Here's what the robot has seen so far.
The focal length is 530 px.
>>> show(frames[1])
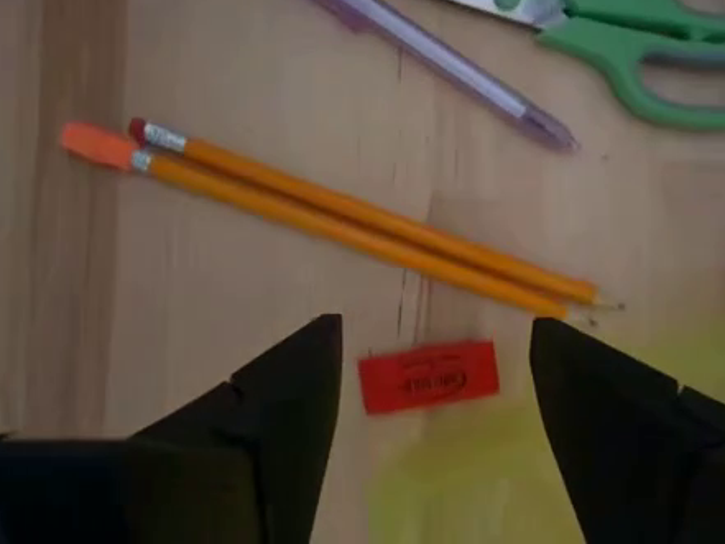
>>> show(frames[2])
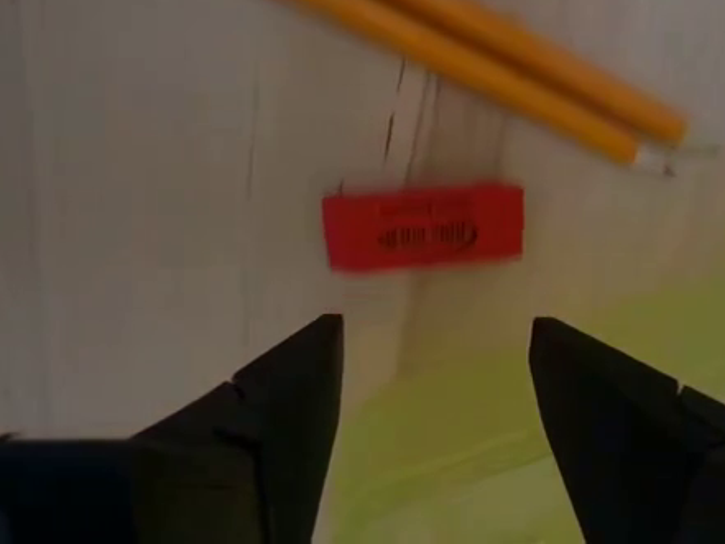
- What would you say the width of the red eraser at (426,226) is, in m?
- I'd put it at 0.022 metres.
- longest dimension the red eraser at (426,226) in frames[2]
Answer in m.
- It's about 0.053 metres long.
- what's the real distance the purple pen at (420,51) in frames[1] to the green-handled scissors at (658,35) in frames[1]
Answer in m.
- Somewhere around 0.098 metres.
